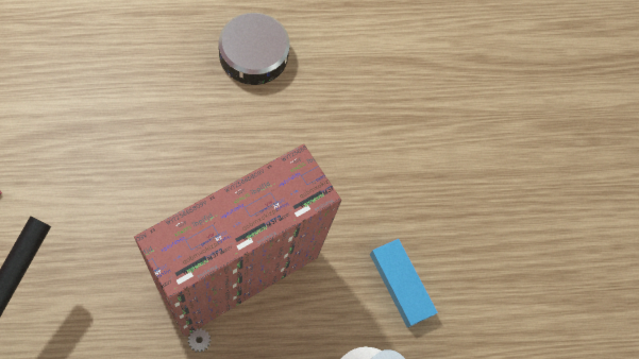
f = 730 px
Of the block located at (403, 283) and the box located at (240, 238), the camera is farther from the block.
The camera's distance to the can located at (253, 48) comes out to 861 mm.
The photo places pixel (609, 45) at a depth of 957 mm.
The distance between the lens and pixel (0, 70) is 854 mm.
